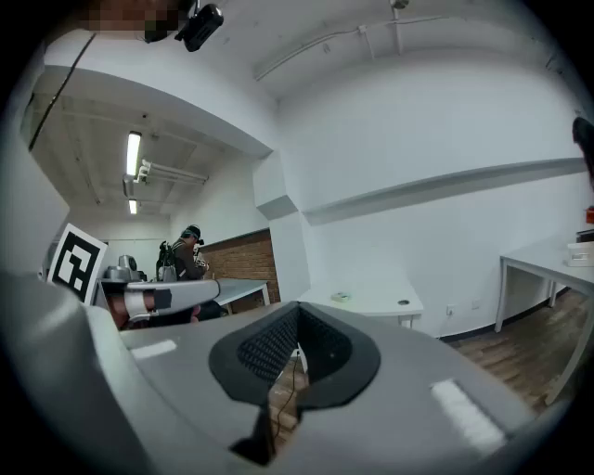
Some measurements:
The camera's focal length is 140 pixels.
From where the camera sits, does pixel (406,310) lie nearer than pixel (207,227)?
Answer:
Yes
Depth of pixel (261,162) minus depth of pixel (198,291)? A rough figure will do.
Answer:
~123cm
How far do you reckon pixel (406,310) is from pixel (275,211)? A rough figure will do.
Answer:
~127cm
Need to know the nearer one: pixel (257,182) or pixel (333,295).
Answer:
Pixel (333,295)
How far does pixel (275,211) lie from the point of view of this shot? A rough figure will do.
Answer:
~137cm
